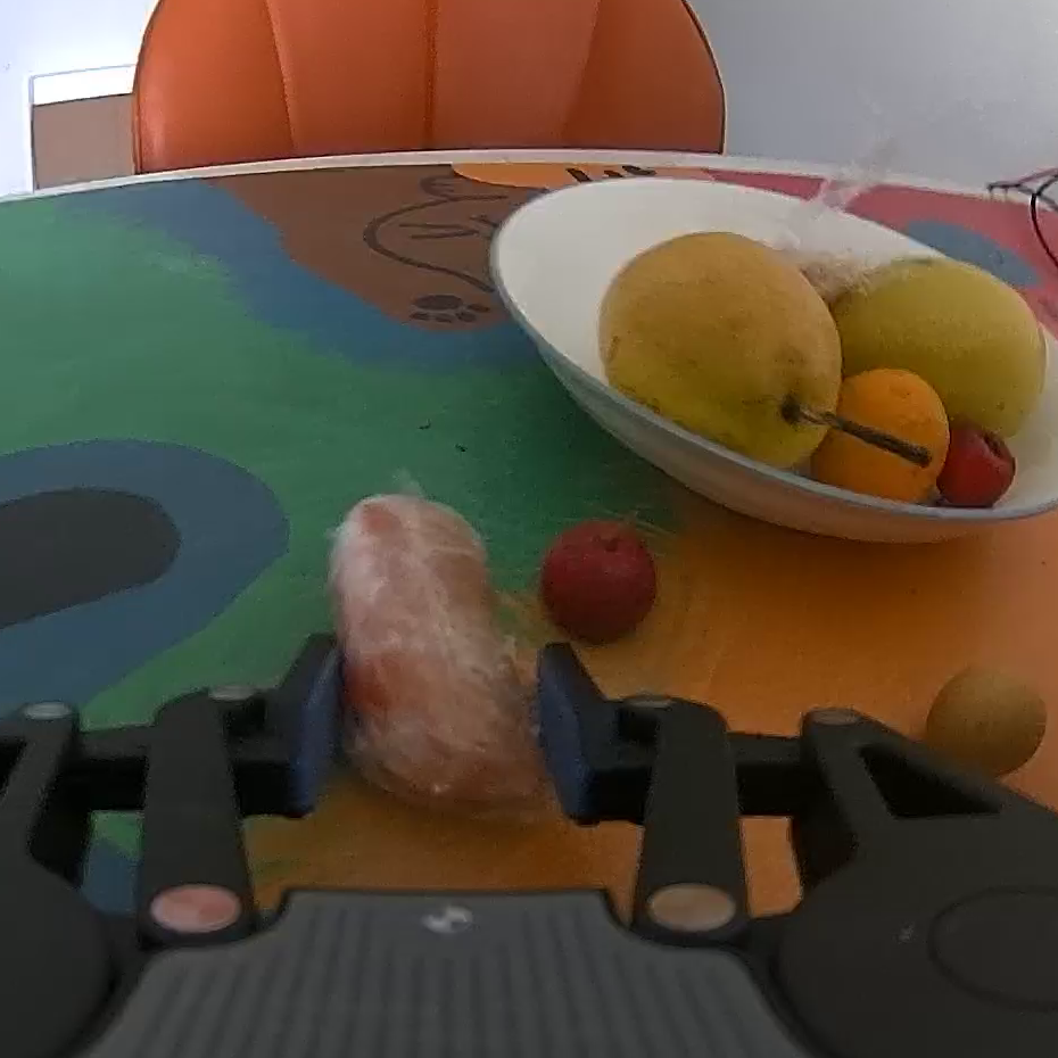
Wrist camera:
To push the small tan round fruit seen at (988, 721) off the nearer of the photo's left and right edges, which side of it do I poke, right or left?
left
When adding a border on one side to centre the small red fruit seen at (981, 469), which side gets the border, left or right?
right
